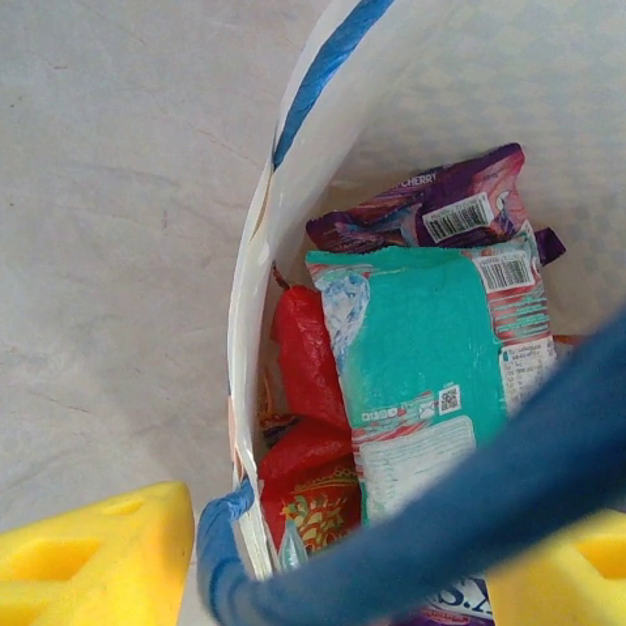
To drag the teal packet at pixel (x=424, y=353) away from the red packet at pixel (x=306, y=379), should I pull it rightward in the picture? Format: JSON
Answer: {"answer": "yes"}
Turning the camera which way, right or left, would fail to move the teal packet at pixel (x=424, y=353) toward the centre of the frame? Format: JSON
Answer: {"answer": "left"}
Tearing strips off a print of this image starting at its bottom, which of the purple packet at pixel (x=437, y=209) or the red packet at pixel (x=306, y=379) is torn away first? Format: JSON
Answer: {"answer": "the red packet"}
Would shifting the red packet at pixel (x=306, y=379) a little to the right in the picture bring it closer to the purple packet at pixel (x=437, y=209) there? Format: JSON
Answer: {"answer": "yes"}
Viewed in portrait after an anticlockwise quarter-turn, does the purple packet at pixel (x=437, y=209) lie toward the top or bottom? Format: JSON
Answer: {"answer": "top"}
